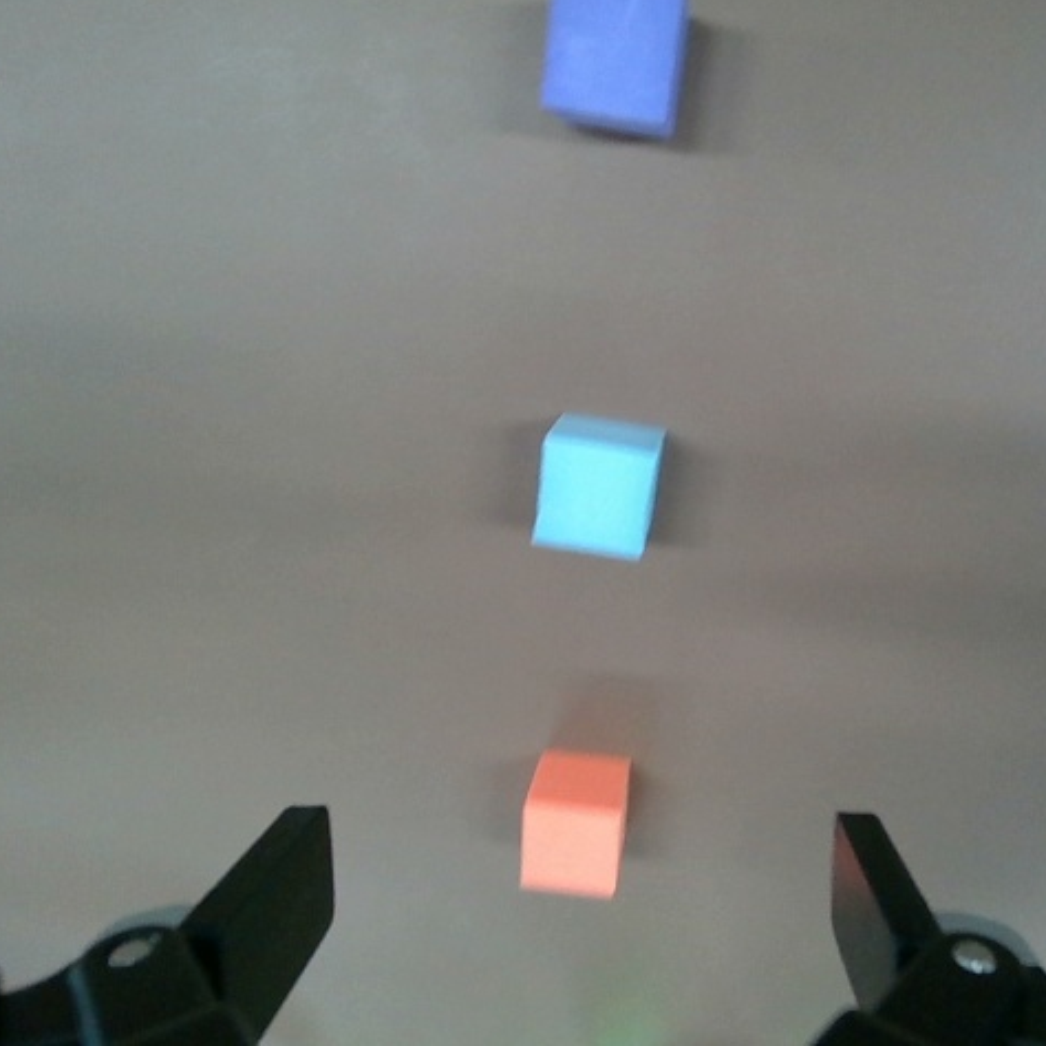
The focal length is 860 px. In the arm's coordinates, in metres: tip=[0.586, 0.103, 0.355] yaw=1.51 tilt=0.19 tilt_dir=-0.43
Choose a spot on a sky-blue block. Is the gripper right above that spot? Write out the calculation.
Sky-blue block: pixel (601, 466)
Spot straight below the gripper: (660, 468)
Gap right in the picture ≈ -0.031 m
Gap up in the picture ≈ 0.002 m
Picture right, in the arm's axes = (cos(yaw), sin(yaw)) = (cos(1.51), sin(1.51)) = (0.061, 0.998)
Picture up, in the arm's axes = (-sin(yaw), cos(yaw)) = (-0.998, 0.061)
Move = gap right × picture right + gap up × picture up = -0.031 × (0.061, 0.998) + 0.002 × (-0.998, 0.061) = (-0.004, -0.031) m
New position = tip + move = (0.586, 0.103) + (-0.004, -0.031) = (0.582, 0.072) m
Distance to move = √((-0.004)² + (-0.031)²) = 0.031 m
Lined up (within 0.02 m)? 0.031 ≥ 0.02, so no
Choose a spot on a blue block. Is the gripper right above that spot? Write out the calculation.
Blue block: pixel (614, 51)
Spot straight below the gripper: (660, 468)
Gap right in the picture ≈ -0.018 m
Gap up in the picture ≈ 0.199 m
Picture right, in the arm's axes = (cos(yaw), sin(yaw)) = (cos(1.51), sin(1.51)) = (0.061, 0.998)
Picture up, in the arm's axes = (-sin(yaw), cos(yaw)) = (-0.998, 0.061)
Move = gap right × picture right + gap up × picture up = -0.018 × (0.061, 0.998) + 0.199 × (-0.998, 0.061) = (-0.200, -0.006) m
New position = tip + move = (0.586, 0.103) + (-0.200, -0.006) = (0.386, 0.097) m
Distance to move = √((-0.200)² + (-0.006)²) = 0.200 m
Lined up (within 0.02 m)? 0.200 ≥ 0.02, so no
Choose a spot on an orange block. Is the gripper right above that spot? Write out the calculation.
Orange block: pixel (577, 804)
Spot straight below the gripper: (660, 468)
Gap right in the picture ≈ -0.054 m
Gap up in the picture ≈ -0.217 m
Picture right, in the arm's axes = (cos(yaw), sin(yaw)) = (cos(1.51), sin(1.51)) = (0.061, 0.998)
Picture up, in the arm's axes = (-sin(yaw), cos(yaw)) = (-0.998, 0.061)
Move = gap right × picture right + gap up × picture up = -0.054 × (0.061, 0.998) + (-0.217) × (-0.998, 0.061) = (0.213, -0.067) m
New position = tip + move = (0.586, 0.103) + (0.213, -0.067) = (0.799, 0.036) m
Distance to move = √(0.213² + (-0.067)²) = 0.223 m
Lined up (within 0.02 m)? 0.223 ≥ 0.02, so no
